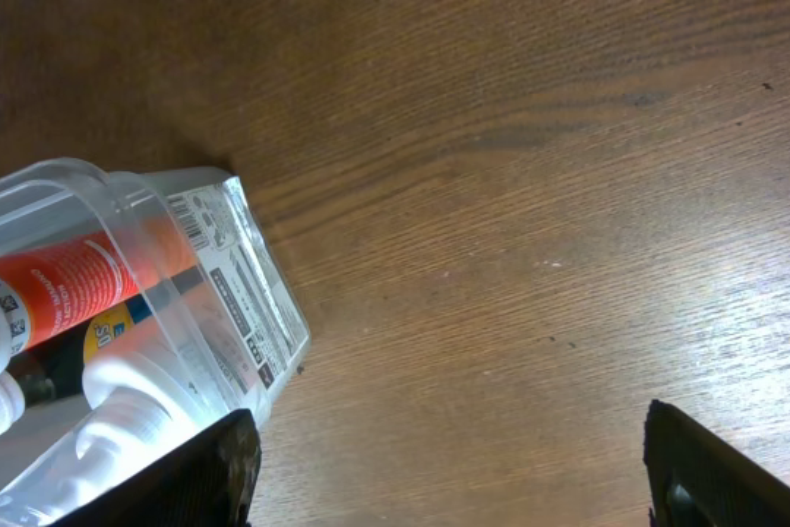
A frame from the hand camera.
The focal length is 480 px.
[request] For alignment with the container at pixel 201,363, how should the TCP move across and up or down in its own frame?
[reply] 8.5 cm left; 3.4 cm down.
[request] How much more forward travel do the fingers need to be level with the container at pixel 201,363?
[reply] 6.8 cm forward.
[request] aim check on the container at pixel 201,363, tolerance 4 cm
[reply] no
